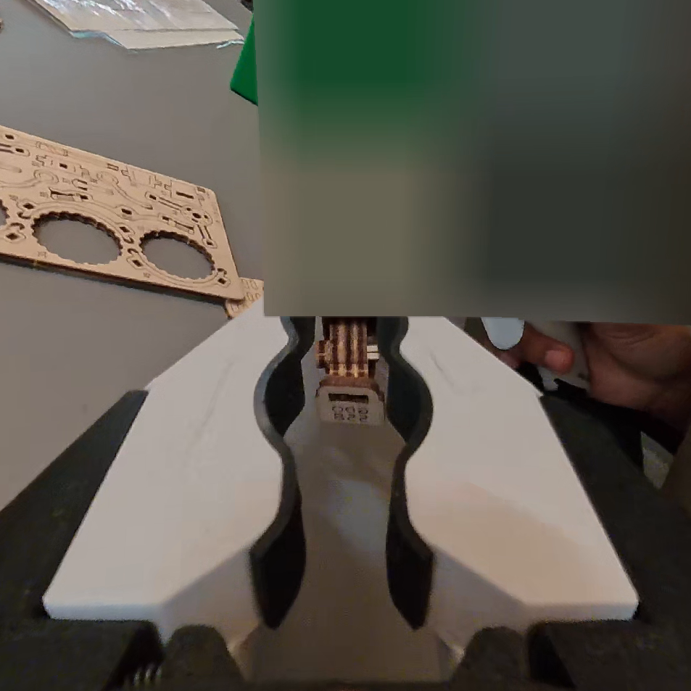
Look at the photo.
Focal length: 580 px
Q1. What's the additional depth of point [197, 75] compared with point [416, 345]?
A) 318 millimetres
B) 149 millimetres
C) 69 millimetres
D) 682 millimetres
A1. A

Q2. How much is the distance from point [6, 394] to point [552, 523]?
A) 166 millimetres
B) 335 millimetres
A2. A

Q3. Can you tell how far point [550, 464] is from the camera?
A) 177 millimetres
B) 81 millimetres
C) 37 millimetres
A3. B

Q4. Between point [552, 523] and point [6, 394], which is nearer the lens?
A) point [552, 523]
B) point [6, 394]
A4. A

